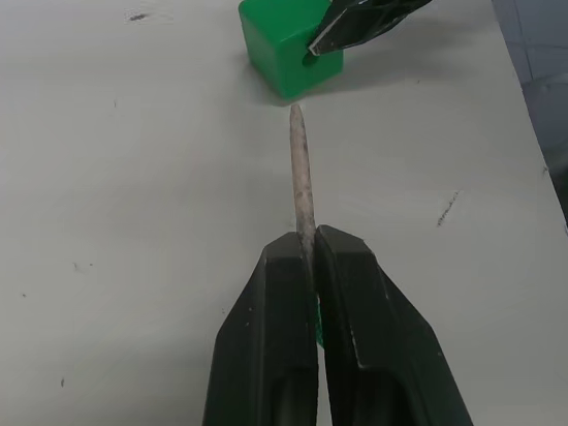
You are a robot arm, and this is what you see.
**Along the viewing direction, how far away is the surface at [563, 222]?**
14.4 centimeters.

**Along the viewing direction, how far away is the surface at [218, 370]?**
6.2 centimeters.

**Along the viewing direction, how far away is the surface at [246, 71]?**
16.6 centimeters.

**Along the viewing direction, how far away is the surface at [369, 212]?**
14.1 centimeters.

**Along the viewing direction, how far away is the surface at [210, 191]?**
14.1 centimeters.

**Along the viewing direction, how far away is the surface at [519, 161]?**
15.3 centimeters.

